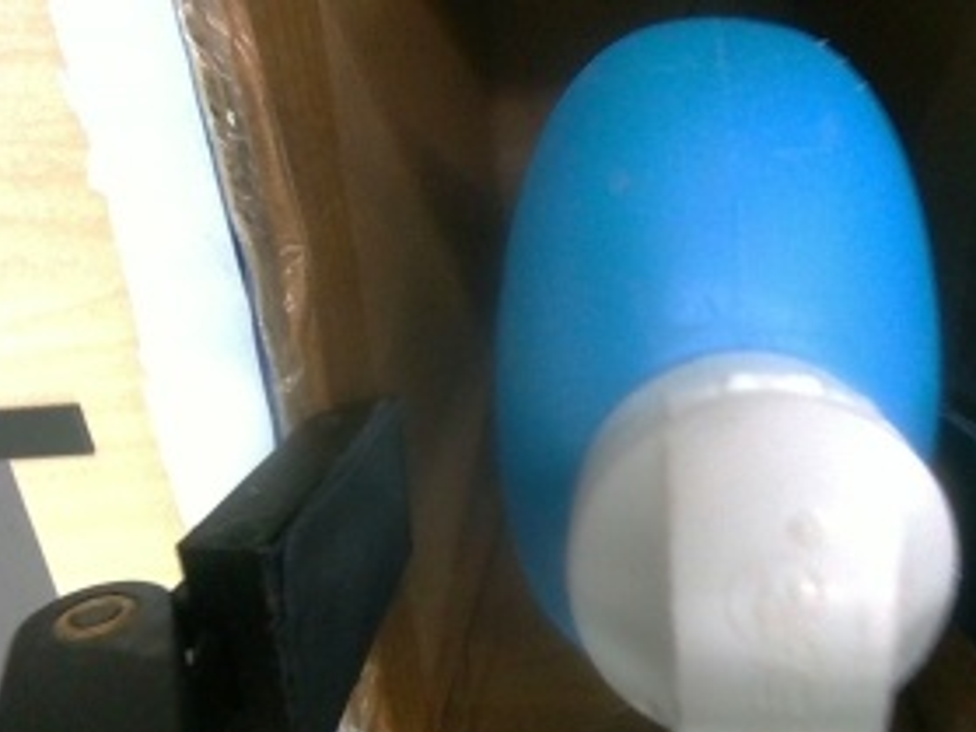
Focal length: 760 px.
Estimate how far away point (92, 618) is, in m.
0.062
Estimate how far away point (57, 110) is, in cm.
25.3
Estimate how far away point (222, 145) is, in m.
0.080
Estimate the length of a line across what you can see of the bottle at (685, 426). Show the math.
Physical span ≈ 4.4 cm
Opposite edges: (502, 440), (935, 409)
Span in the image = √((935 − 502)² + (440 − 409)²) = 434 px
